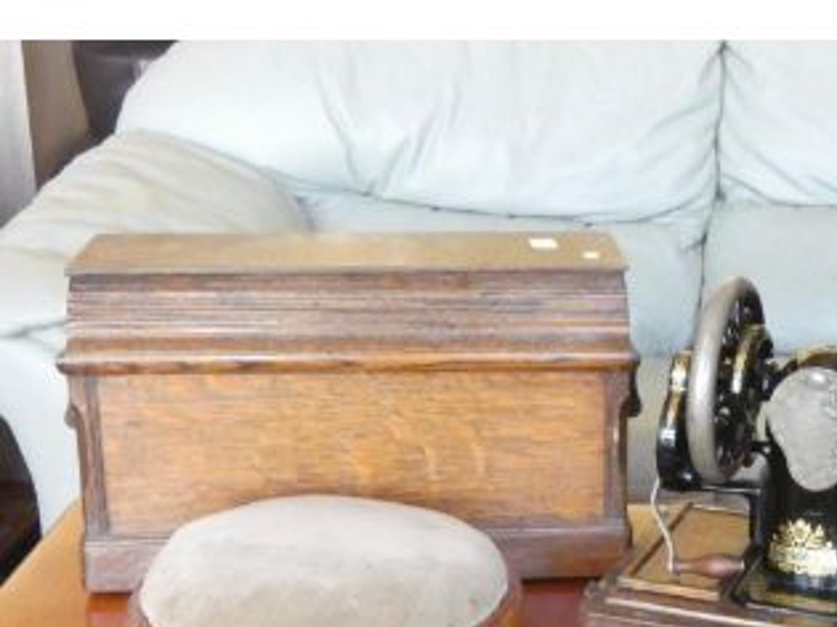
What is the distance between the sewing machine handwheel at pixel (726, 381) and the sofa cushion at pixel (455, 118), measured point to point? In m, please. Round it. Return JSON. Answer: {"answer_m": 1.2}
Estimate the physical length of the wooden case moulding at pixel (354, 386) from the picture. In m, please. Round it. Return JSON. Answer: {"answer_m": 0.4}
Need to know how long the sofa cushion at pixel (455, 118) is before moving on. In m, please. Round it. Return JSON. Answer: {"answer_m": 0.7}
Please report the distance between the lens and the wooden case moulding at pixel (354, 386). In m, please. Round it. Return JSON. Answer: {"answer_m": 1.9}
Work out which of the sewing machine handwheel at pixel (726, 381) and the sofa cushion at pixel (455, 118) is closer to the camera. Return JSON. Answer: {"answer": "sewing machine handwheel"}
